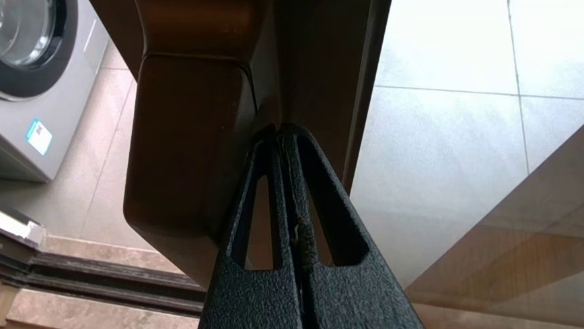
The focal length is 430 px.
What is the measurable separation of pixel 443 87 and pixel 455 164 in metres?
0.259

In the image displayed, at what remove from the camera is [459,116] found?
1.319m

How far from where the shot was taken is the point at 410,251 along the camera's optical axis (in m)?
1.149

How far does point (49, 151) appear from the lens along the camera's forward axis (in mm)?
1270

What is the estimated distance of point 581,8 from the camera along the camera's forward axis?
1474mm

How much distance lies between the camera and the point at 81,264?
1205mm

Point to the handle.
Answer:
[186, 143]

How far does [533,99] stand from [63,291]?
1465 millimetres

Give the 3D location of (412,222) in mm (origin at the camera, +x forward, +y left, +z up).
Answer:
(1184, -311, -151)

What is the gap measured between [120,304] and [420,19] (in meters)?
1.292

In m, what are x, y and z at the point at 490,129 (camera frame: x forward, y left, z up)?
(1.297, -0.562, 0.100)

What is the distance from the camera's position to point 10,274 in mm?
1113

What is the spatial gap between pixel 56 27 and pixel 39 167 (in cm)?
42.8

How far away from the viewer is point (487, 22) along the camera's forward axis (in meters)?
1.466

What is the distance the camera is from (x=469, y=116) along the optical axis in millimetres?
1318
